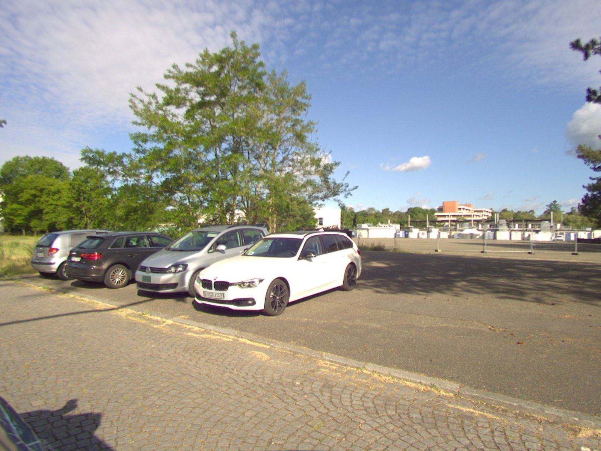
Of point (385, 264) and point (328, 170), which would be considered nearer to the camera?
point (385, 264)

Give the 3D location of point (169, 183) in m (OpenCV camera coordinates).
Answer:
(-6.07, -1.89, 17.29)

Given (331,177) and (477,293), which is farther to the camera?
(331,177)

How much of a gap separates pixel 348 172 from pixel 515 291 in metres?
14.7

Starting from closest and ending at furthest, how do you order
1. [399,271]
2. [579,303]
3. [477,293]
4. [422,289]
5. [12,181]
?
[579,303] < [477,293] < [422,289] < [399,271] < [12,181]

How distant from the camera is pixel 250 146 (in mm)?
20458

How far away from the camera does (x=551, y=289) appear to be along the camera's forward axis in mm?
8746

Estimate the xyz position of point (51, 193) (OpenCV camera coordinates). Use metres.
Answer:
(-44.60, -5.61, 67.05)

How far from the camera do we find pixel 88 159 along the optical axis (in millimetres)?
15072

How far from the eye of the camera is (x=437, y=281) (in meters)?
10.2

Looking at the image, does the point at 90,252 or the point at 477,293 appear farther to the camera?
the point at 90,252

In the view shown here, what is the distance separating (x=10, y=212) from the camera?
65.1 metres

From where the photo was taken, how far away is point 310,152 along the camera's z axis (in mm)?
21369

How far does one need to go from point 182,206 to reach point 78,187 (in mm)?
52238

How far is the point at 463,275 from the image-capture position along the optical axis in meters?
11.3

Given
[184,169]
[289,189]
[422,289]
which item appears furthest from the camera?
[289,189]

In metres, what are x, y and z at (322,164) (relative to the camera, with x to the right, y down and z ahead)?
(1.20, -3.18, 20.08)

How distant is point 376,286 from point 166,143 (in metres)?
10.2

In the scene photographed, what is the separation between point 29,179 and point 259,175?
6809 cm

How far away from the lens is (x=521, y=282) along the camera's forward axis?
9.77 m

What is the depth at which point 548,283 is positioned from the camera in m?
9.63

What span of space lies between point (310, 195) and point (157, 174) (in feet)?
29.0

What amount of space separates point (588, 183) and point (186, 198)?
128 feet
